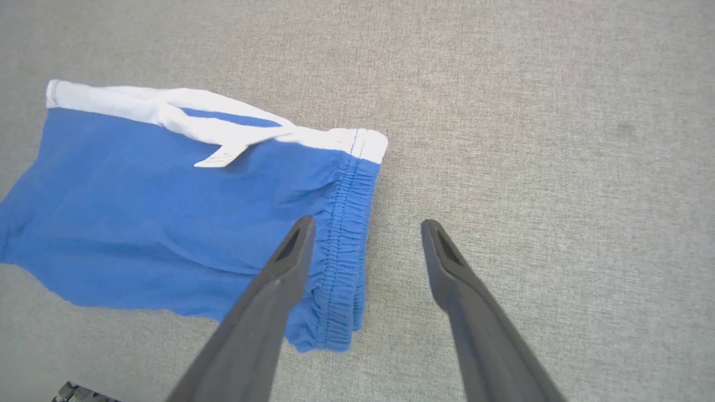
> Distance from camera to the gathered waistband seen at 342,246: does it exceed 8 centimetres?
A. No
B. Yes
B
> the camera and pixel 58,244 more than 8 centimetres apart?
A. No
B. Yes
B
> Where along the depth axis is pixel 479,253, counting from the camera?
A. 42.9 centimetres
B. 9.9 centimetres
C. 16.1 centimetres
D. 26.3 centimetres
C
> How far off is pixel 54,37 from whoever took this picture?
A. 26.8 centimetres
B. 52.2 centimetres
A
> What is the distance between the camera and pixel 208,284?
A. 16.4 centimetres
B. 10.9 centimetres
A
